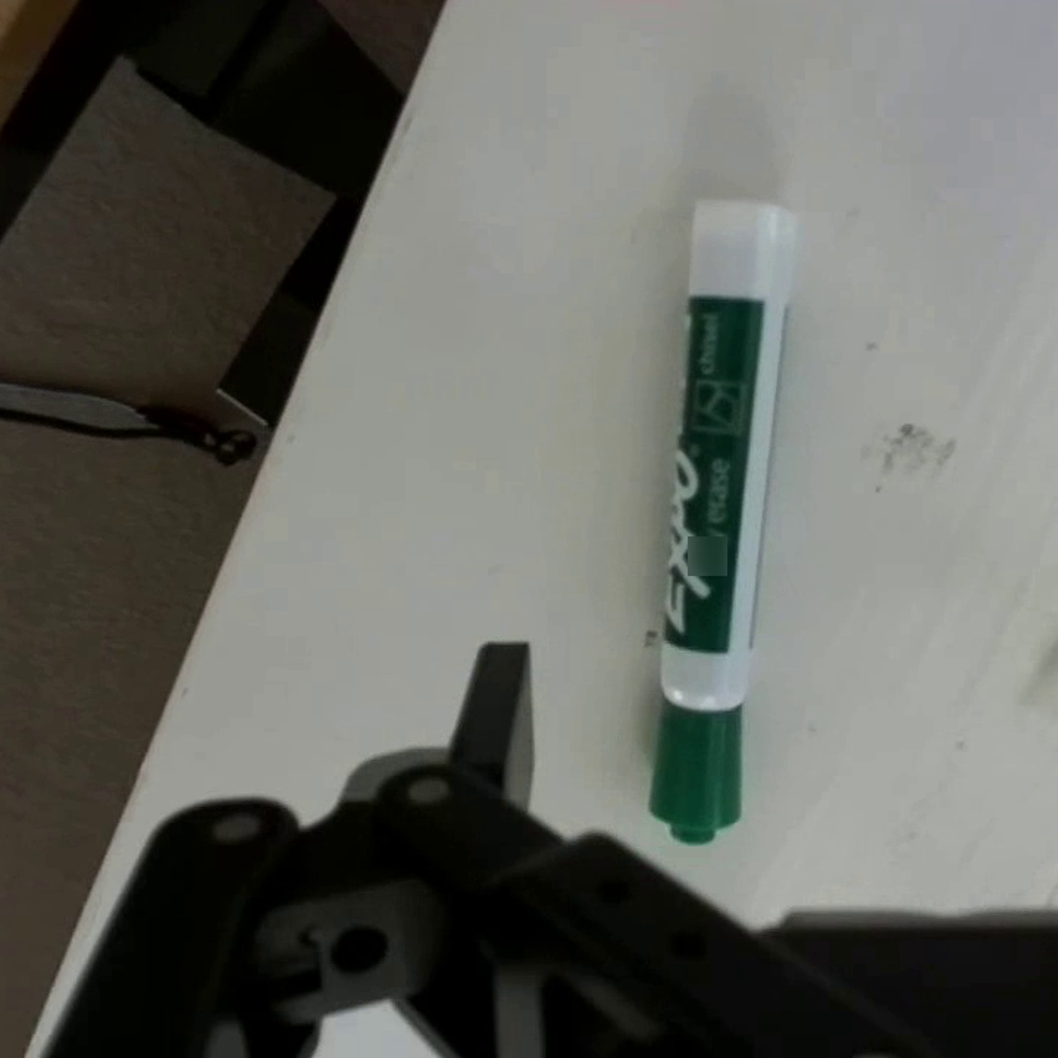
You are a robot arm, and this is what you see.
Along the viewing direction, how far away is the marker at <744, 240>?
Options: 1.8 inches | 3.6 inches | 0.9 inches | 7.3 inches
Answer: 7.3 inches
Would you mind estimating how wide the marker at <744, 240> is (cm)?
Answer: 1.7 centimetres
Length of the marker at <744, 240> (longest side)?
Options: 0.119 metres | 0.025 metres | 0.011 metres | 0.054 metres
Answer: 0.119 metres
